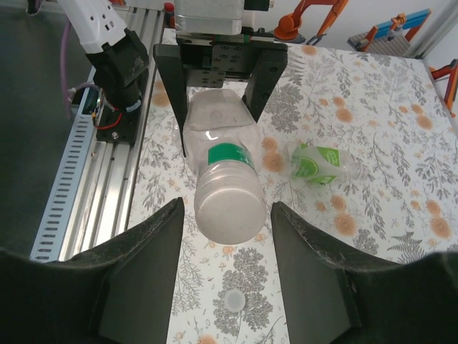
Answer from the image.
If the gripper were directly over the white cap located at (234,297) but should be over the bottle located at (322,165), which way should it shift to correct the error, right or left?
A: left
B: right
B
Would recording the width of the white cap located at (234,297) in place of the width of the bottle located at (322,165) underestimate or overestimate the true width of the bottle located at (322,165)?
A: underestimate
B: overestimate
A
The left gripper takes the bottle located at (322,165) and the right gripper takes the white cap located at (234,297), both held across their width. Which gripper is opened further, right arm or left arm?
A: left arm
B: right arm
A
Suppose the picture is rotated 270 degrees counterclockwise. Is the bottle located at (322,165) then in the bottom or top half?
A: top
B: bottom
B
